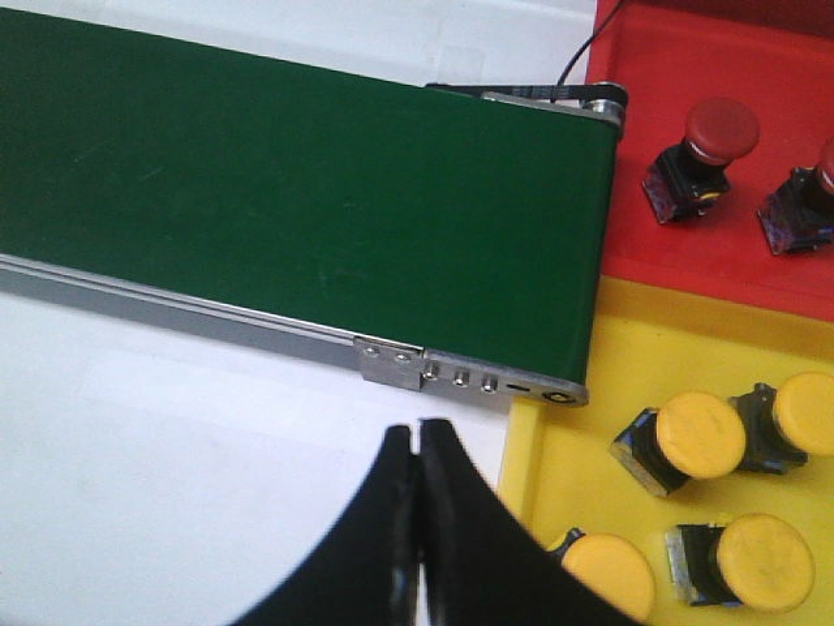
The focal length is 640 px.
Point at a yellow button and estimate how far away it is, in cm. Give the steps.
Location: (765, 561)
Endpoints: (730, 586), (802, 539)
Apparent size = sqrt((802 - 730)**2 + (586 - 539)**2) = 86 px
Real size ~ 3.6 cm
Depth = focal length * real size / apparent size = 640 * 3.6 / 86 = 26.8 cm
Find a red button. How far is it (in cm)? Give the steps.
Location: (722, 129)
Endpoints: (686, 129), (757, 129)
Apparent size = 757 - 686 = 71 px
Real size ~ 3.6 cm
Depth = focal length * real size / apparent size = 640 * 3.6 / 71 = 32.5 cm
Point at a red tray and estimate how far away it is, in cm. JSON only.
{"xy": [762, 52], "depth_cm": 45.5}
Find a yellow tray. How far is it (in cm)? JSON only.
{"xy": [665, 342], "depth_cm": 37.4}
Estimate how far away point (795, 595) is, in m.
0.258
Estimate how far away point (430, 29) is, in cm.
46.3
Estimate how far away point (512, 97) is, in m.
0.356
